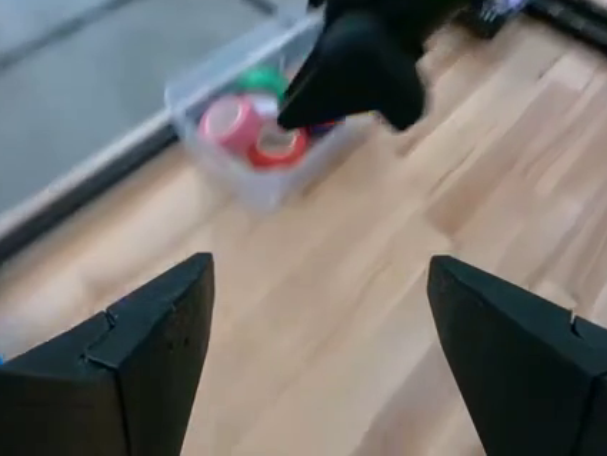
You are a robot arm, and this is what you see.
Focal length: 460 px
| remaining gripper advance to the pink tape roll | 37 cm |
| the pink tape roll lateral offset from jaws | Left: 6 cm |
